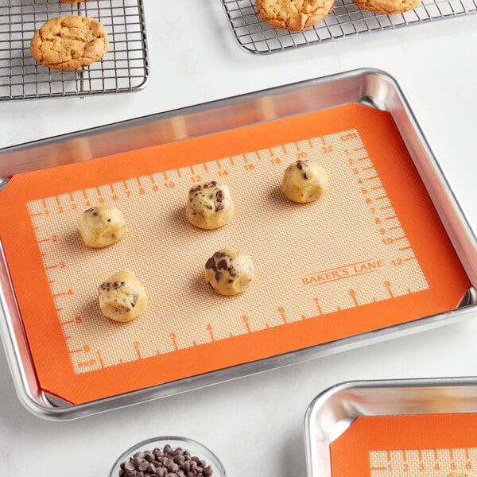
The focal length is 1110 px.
For this image, determine the depth of the baked cookie near (x=69, y=42). Measure in mm. Roughly is fine.
Answer: 885 millimetres
Find the distance between the spot at (x=401, y=323) and the camera. Measure in mm. Roughly is fine.
Answer: 753 millimetres
How far back from the lens is the cookie dough ball near (x=122, y=296), in mm? Roughly is fine.
Answer: 759 millimetres
Measure how far the cookie dough ball near (x=122, y=296) and the baked cookie near (x=69, y=42) are from each other. Measure in mm. Roughly is fine.
Answer: 240 millimetres
What distance separates the spot at (x=169, y=370) from the spot at (x=401, y=323), in mm? Roughly is fine.
Answer: 160 millimetres
What is the distance between the camera and the spot at (x=426, y=286), in mm? Roughly is fine.
Answer: 784 millimetres
